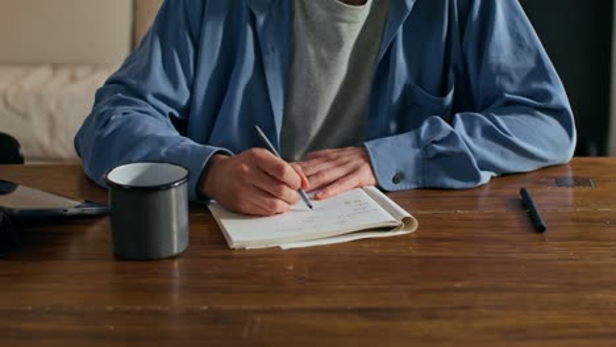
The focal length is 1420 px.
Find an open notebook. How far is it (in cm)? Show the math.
Pixel: (319, 221)
Opposite edges: (221, 229), (411, 216)
Size in pixels = √((411 - 221)² + (229 - 216)²) = 190 px
True size ≈ 20.0 cm
Distance from the camera = focal length · true size / size in pixels = 1420 · 20.0 / 190 = 149.5 cm
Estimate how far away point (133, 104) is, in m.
1.713
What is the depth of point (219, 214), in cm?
153.7
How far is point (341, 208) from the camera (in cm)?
154.2
